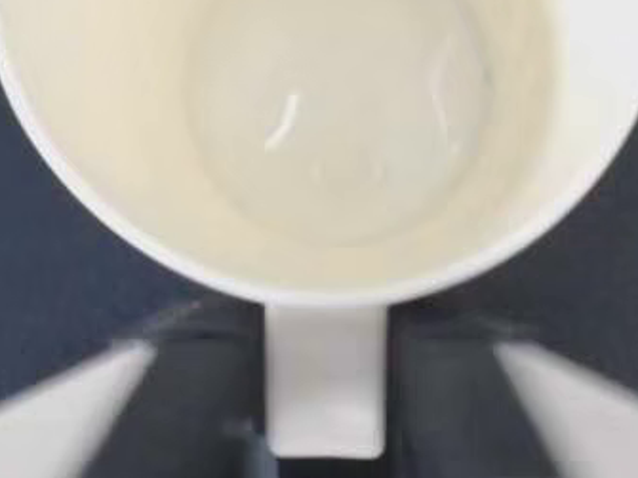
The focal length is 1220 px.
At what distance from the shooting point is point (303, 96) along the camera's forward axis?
22.5 cm

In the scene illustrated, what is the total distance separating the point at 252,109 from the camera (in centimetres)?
22.5

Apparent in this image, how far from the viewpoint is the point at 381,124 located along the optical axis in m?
0.225

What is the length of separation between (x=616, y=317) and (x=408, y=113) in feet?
0.176

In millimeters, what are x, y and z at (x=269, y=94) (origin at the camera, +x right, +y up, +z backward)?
(-9, 27, -225)

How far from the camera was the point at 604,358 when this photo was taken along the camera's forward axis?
0.222 metres

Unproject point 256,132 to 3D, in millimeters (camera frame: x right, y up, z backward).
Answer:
(-12, 20, -225)

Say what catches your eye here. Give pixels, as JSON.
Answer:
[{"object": "handle", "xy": [328, 378]}]

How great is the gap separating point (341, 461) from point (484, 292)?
0.041 metres

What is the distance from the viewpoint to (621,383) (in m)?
0.222

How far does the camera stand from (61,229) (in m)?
0.227

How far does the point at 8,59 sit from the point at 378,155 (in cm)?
9.5

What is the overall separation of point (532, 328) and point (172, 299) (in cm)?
6.7

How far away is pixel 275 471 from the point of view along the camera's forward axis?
22.2 cm

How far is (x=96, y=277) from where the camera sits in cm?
22.6
